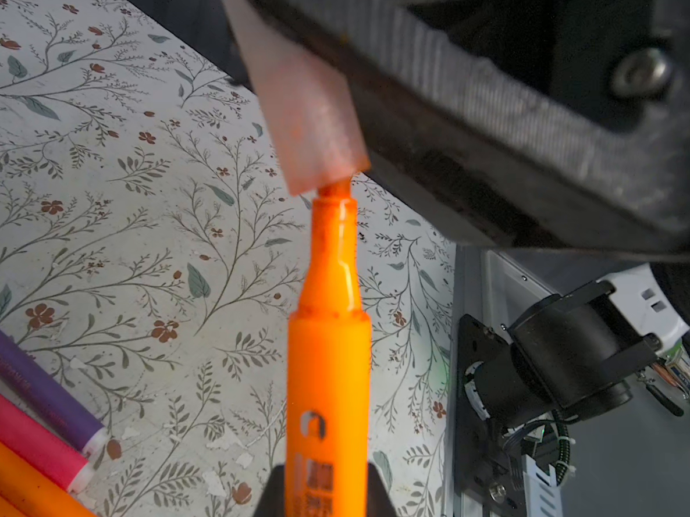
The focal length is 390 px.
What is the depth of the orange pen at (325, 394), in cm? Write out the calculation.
True span ≈ 1.4 cm
Edges: (287, 394), (369, 396)
Span in the image = √((369 - 287)² + (396 - 394)²) = 82 px
Depth = focal length · true span / span in the image = 390 · 1.4 / 82 = 6.7 cm
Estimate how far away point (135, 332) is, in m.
0.272
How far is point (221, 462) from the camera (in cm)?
25.0
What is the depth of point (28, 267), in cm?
26.2
